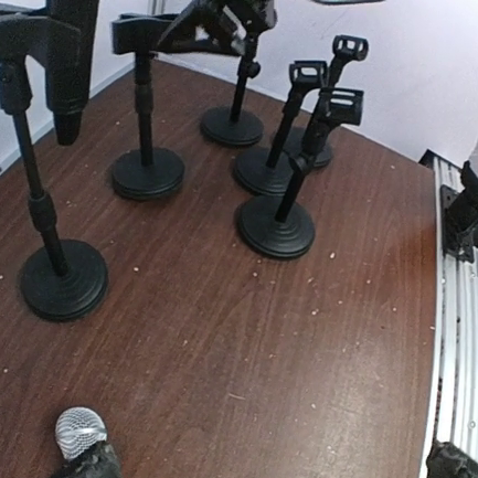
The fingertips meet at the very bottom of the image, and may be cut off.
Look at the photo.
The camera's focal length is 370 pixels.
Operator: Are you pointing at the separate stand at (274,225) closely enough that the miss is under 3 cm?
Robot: No
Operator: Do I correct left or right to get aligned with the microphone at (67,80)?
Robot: Left
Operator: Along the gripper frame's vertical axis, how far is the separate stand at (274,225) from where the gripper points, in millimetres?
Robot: 60 mm down
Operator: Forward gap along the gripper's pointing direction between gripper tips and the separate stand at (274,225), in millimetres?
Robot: Approximately 431 mm
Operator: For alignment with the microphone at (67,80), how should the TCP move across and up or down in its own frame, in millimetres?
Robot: 130 mm left, then 122 mm up
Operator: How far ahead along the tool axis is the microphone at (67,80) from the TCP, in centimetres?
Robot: Approximately 15.8 cm
